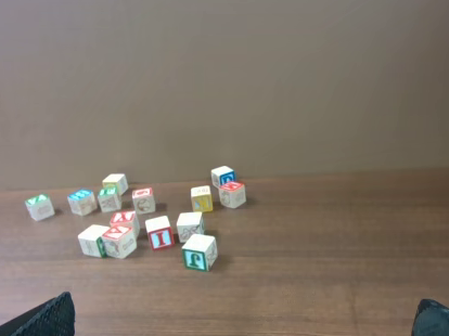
Where would the pale picture cube at pixel (91, 243) land, bottom or top, once the image is given a quarter-turn counterclockwise?
bottom
If a vertical line swept across the image from right to left, which would it hit last: the pale wooden cube at pixel (190, 221) or the pale picture cube at pixel (91, 243)?
the pale picture cube
